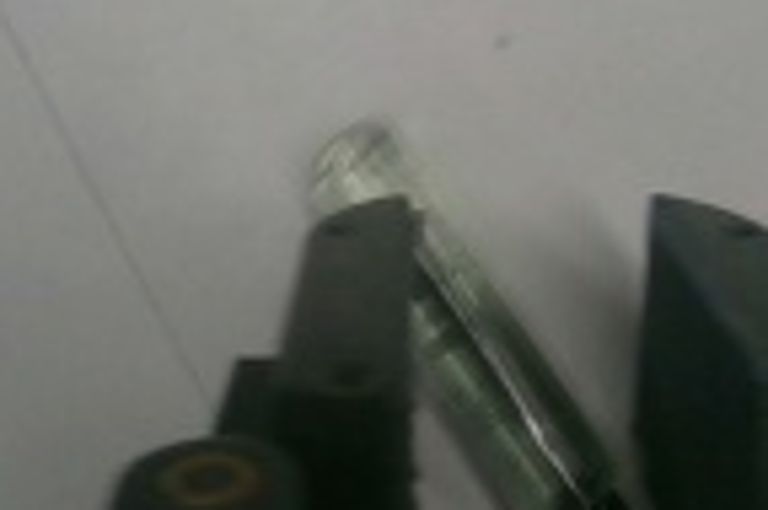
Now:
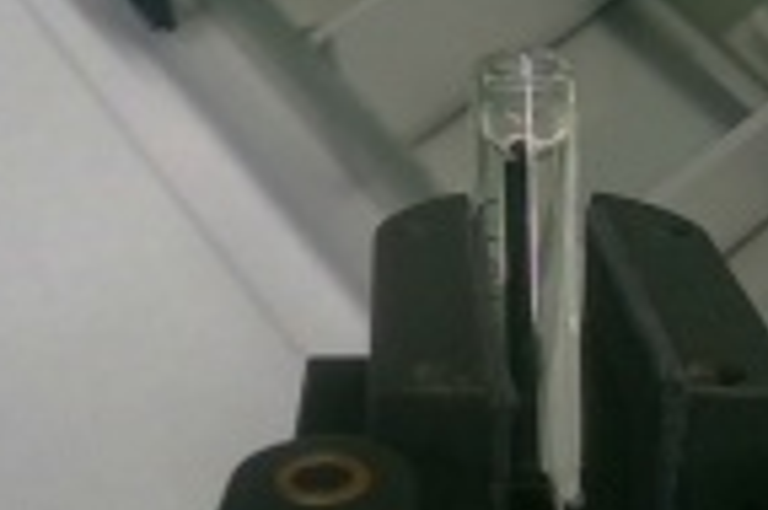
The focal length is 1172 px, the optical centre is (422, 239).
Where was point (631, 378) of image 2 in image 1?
on the gripper
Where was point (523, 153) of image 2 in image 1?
moved
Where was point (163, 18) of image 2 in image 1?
out of view
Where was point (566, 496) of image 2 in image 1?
on the gripper
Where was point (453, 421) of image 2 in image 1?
on the gripper
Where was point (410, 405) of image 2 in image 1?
on the gripper
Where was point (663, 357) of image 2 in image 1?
on the gripper
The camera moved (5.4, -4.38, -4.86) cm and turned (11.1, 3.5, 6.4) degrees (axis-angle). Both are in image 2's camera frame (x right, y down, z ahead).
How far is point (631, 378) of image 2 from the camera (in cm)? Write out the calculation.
In image 1: it moves with the camera, so can't triangulate
Depth by eye: about 8.1 cm
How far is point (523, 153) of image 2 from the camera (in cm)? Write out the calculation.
In image 1: it moved, so can't triangulate
Depth by eye: about 9.4 cm
